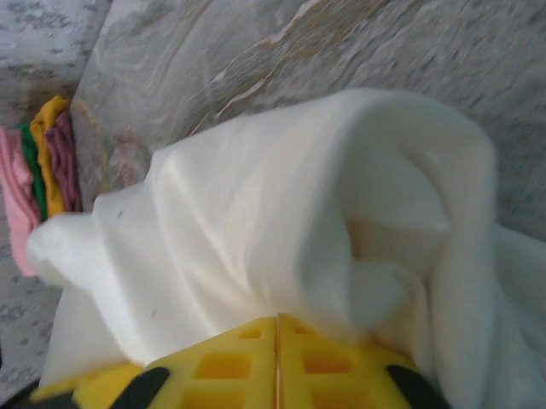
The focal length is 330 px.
If the gripper were to line up with the fabric at pixel (x=60, y=138), would it shift left or right? Answer in a sentence.
Answer: To line up with the fabric at pixel (x=60, y=138), the gripper must shift left.
If the gripper were to line up with the cloth at pixel (x=338, y=210), would it shift left or right? Answer in a sentence.
Answer: To line up with the cloth at pixel (x=338, y=210), the gripper must shift right.
Is the fabric at pixel (x=60, y=138) still farther away than 7 inches along the line the tool tip is pointing?
Answer: Yes.
Tell me how far into the scene the cloth at pixel (x=338, y=210) sits, measured from the camera. Answer in a sentence.
Answer: The depth of the cloth at pixel (x=338, y=210) is 3 inches.
To get the cloth at pixel (x=338, y=210) straight ahead of the gripper, up or down in its camera view? Answer in a sentence.
Answer: Aiming the end effector at the cloth at pixel (x=338, y=210) requires, in the camera image, a move up.
